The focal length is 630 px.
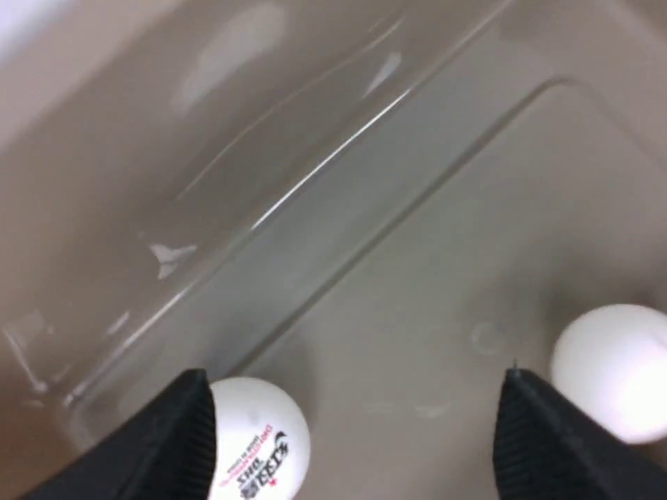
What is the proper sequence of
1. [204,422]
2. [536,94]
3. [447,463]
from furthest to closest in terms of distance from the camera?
[536,94] → [447,463] → [204,422]

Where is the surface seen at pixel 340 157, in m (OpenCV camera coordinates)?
(0.002, -0.030, 0.203)

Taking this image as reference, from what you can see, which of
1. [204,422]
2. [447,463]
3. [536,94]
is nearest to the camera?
[204,422]

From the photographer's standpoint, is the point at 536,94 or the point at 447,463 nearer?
the point at 447,463

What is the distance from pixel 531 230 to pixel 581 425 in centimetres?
11.5

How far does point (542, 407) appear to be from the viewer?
9.7 centimetres

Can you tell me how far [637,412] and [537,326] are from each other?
4.3 centimetres

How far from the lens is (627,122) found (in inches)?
8.11

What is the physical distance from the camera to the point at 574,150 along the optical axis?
0.670ft

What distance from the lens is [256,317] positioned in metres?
0.194

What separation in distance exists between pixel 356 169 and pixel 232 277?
5.2 centimetres

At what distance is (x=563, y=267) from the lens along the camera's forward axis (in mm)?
196

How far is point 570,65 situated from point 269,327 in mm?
132

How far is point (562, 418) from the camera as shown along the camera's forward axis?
0.306ft

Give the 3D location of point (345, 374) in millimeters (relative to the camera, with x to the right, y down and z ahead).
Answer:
(4, 38, 190)

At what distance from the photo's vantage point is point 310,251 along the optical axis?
0.198 m

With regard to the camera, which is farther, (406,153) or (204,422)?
(406,153)

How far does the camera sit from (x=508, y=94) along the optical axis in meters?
0.208

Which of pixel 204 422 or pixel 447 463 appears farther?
pixel 447 463

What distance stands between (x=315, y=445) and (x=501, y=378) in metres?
0.060

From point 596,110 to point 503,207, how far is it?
1.81 inches

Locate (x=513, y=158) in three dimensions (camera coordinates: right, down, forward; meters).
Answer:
(0.058, -0.030, 0.204)

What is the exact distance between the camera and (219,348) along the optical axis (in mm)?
192
